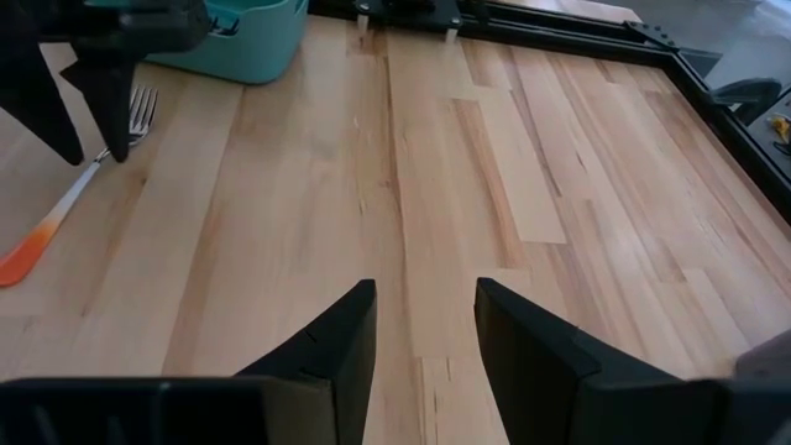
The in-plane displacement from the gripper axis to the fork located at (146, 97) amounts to 21.6 centimeters to the left and 3.9 centimeters up.
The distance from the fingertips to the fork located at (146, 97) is 33.3 centimeters.
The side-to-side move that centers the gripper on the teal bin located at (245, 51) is 13.2 centimeters to the left.
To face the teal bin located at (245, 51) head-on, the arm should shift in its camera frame up.
